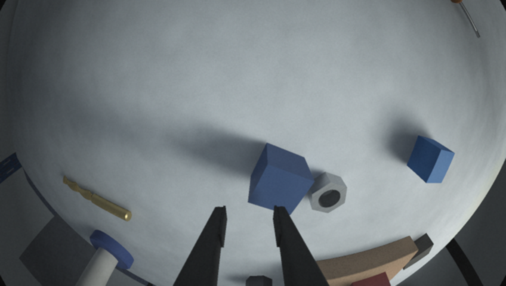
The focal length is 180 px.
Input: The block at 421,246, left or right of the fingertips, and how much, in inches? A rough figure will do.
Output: Best guess: 10 inches to the right.
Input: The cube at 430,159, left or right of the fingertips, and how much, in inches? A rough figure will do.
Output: Best guess: 5 inches to the right.
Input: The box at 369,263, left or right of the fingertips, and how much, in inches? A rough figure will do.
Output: Best guess: 5 inches to the right.
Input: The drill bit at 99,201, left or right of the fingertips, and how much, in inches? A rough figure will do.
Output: Best guess: 7 inches to the left.
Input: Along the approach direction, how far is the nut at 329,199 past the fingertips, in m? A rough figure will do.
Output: 0.03 metres ahead.
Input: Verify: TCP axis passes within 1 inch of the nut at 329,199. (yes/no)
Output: no
